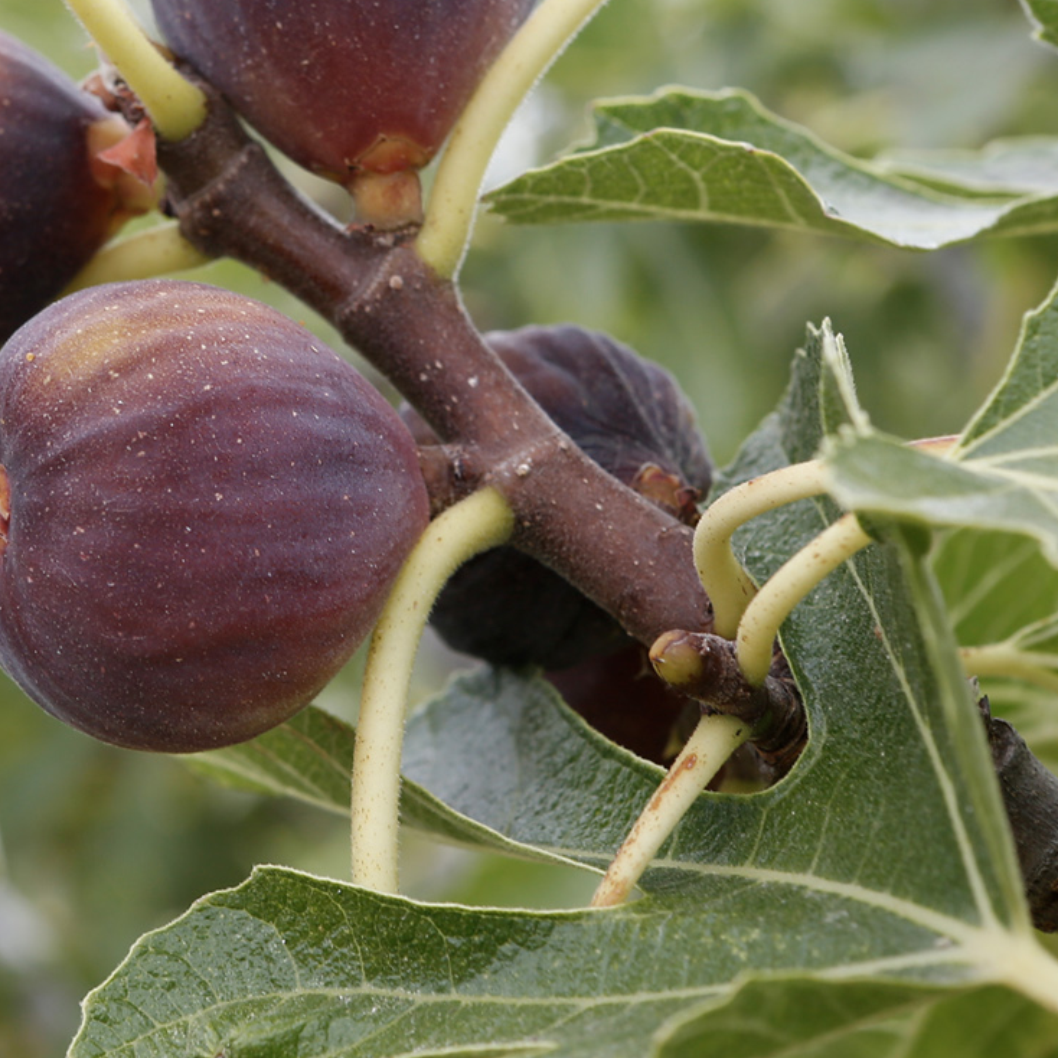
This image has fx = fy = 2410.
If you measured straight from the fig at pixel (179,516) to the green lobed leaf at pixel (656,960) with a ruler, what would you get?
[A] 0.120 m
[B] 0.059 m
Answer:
[B]
